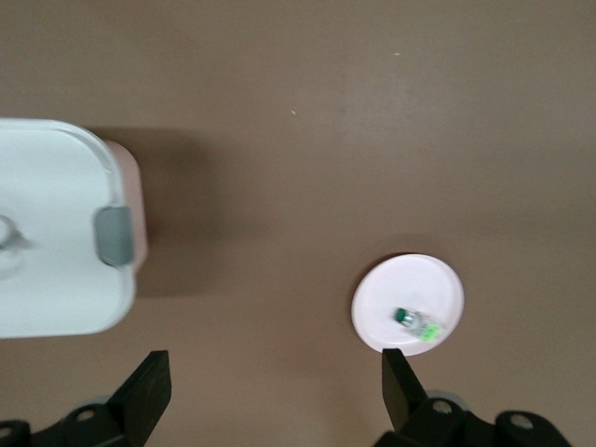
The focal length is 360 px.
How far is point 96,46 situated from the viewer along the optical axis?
478 millimetres

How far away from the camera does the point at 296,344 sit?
0.61 metres

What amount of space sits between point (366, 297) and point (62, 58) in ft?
1.84

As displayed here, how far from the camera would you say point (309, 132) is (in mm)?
528

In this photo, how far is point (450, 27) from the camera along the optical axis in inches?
19.91

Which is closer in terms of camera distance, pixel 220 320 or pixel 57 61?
pixel 57 61

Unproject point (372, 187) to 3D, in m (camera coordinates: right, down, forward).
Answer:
(0.111, -0.058, 0.556)

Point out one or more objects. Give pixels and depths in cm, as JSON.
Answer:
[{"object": "small green switch", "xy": [416, 322], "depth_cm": 59.5}, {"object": "pink plate", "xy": [395, 289], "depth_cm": 59.7}]

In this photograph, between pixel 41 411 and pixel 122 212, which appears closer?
pixel 122 212

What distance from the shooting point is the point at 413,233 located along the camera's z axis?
580 millimetres

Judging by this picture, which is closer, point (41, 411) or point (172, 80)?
point (172, 80)

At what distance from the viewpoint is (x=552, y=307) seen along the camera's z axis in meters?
0.64

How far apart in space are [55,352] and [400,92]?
68.5 centimetres

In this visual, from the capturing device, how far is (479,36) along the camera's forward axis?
0.51m

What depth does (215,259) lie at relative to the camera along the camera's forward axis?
567 mm

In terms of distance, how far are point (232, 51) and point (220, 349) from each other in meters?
0.47

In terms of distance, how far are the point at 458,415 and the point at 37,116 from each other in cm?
60.2

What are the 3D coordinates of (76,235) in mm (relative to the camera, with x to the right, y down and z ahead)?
(-238, 11, 381)
